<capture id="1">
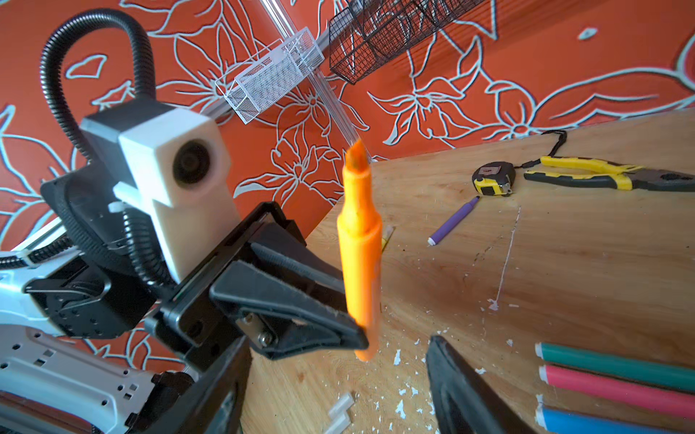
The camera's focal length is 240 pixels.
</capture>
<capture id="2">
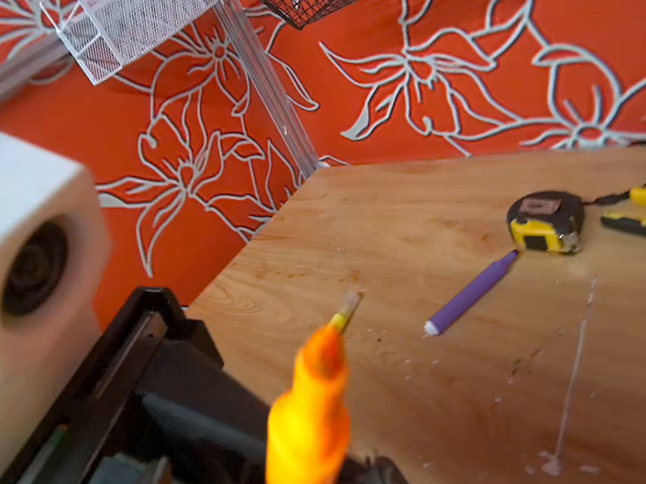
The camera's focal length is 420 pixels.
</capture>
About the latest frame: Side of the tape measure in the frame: right.
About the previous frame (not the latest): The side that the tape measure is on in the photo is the right.
